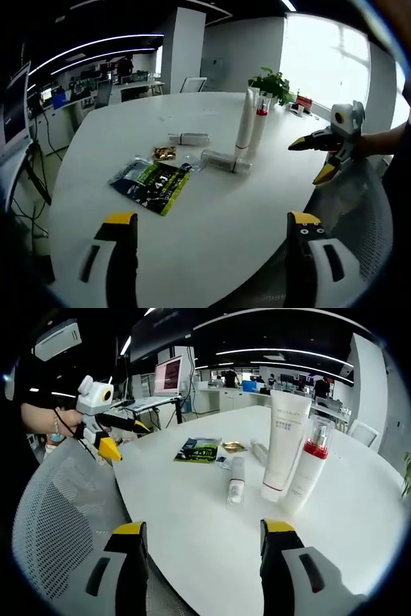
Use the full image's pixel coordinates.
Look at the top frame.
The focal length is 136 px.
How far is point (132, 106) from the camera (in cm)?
73.6
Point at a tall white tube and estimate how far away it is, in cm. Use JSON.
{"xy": [244, 124], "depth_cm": 31.0}
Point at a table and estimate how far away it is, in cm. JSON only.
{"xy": [193, 218], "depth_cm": 21.1}
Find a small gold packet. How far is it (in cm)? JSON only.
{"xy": [163, 152], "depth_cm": 35.5}
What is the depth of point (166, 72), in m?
2.53
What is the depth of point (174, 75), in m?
2.47
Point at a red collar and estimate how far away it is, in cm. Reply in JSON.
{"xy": [262, 112], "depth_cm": 32.4}
